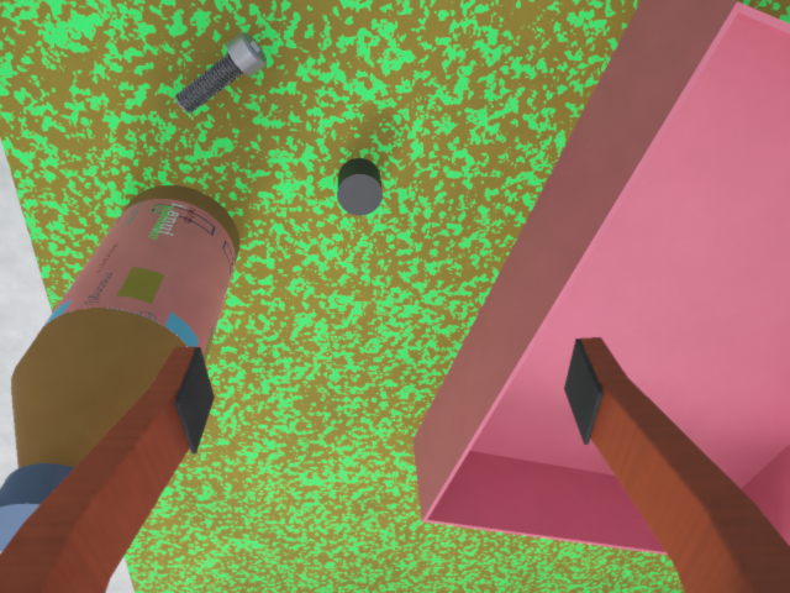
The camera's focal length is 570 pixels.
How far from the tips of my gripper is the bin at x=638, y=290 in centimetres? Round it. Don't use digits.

twenty-two centimetres

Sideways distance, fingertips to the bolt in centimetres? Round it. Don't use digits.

left by seven centimetres

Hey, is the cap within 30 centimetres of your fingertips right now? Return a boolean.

true

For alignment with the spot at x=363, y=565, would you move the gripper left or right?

left

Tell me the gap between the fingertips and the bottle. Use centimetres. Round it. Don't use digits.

nine centimetres

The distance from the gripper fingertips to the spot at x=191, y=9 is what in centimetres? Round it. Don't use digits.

seventeen centimetres

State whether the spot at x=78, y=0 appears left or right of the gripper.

left

